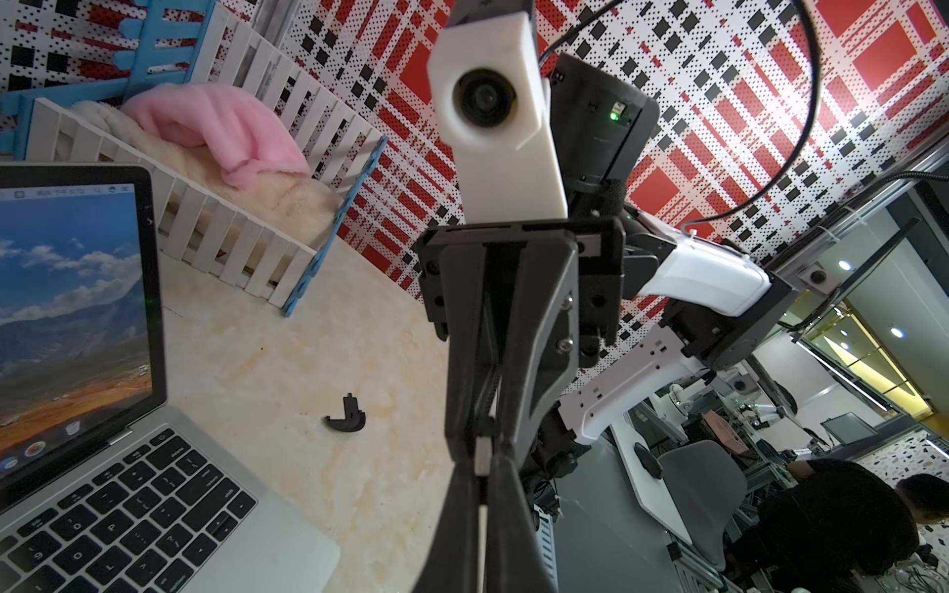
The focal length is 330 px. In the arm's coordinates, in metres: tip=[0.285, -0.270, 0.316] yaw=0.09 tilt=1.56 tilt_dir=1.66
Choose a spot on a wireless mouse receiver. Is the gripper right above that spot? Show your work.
Wireless mouse receiver: at (481, 455)
Spot straight below the gripper: (479, 481)
Error right in the image ≈ -0.005 m
Error up in the image ≈ 0.000 m
Image right, in the arm's axes = (cos(yaw), sin(yaw)) = (cos(0.09), sin(0.09)) = (0.996, 0.090)
Image up, in the arm's axes = (-sin(yaw), cos(yaw)) = (-0.090, 0.996)
Move = error right * image right + error up * image up = -0.005 * (0.996, 0.090) + 0.000 * (-0.090, 0.996) = (-0.005, 0.000) m
Target = tip + move = (0.285, -0.270) + (-0.005, 0.000) = (0.280, -0.270) m
Length of the move = sqrt((-0.005)^2 + 0.000^2) = 0.005 m
Lined up (within 0.02 m)? 0.005 < 0.02, so yes
